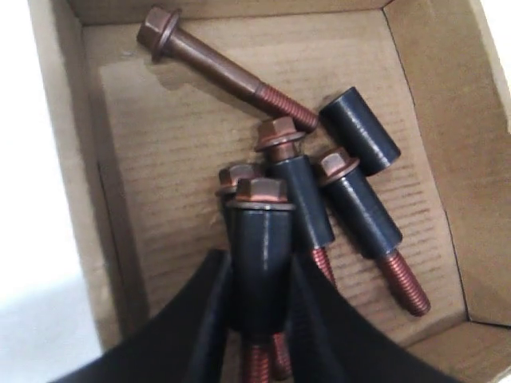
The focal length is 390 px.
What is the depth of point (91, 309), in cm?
9.0
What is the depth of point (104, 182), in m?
0.128
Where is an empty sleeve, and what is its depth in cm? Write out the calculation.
Location: (363, 128)
Edge pixels: (334, 98), (384, 168)
Size in pixels = √((384 − 334)² + (168 − 98)²) = 86 px
Real size ≈ 3.2 cm
Distance = focal length × real size / size in pixels = 390 × 3.2 / 86 = 14.5 cm
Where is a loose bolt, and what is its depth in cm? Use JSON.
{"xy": [216, 65], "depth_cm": 13.7}
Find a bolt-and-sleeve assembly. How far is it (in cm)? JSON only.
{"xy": [263, 240], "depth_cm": 10.7}
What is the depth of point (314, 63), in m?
0.161
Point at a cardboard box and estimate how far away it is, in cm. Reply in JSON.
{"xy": [431, 80], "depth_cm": 16.6}
